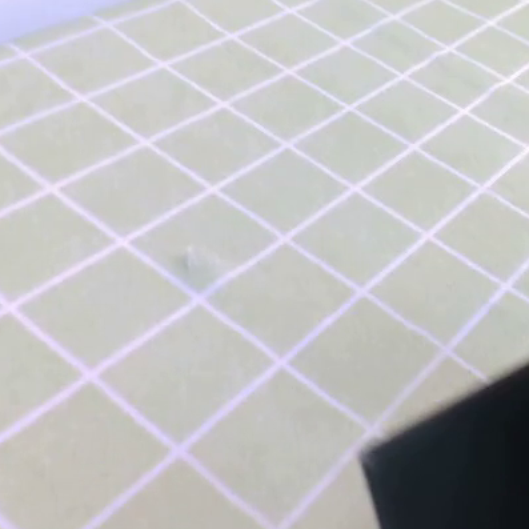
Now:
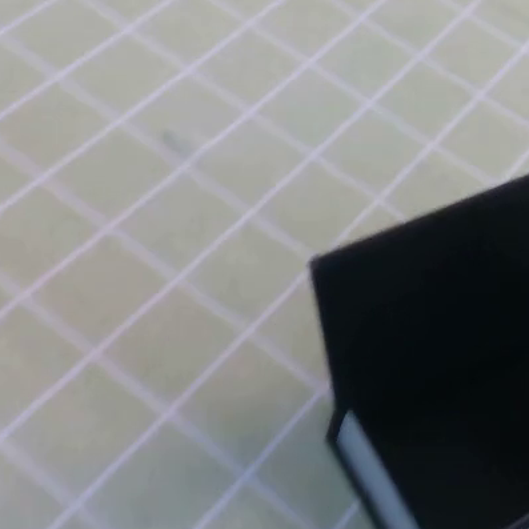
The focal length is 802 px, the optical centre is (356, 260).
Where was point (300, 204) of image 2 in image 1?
[349, 352]
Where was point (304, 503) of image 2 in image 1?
out of view
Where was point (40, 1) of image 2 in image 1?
[41, 109]
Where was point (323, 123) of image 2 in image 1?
[375, 256]
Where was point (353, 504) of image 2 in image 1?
out of view
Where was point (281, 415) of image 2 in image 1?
out of view
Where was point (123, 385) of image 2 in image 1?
out of view
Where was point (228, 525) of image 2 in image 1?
out of view
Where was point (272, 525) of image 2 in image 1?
out of view
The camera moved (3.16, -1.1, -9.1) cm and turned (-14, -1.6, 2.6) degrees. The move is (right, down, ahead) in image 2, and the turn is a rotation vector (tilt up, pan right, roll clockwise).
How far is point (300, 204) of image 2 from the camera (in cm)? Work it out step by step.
Match in image 1: (349, 352)
Lens distortion: small
Corrected for the turn = (349, 352) rotated by (14, 1.6, -2.6) degrees = (371, 155)
Shift in x = 371 − 300 = 71 px
Pixels from centre = 371 − 356 = 15 px
Depth = (focal length × move right − pixels from centre × move ahead) / shift = (802 × 3.16 − 15 × (-9.1)) / 71 = (2534.32 − (-136.5)) / 71 = 2670.82 / 71 = 37.6 cm
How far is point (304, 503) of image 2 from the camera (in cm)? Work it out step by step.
Match in image 1: out of view, so can't triangulate
Estimated depth ≈ 31.1 cm
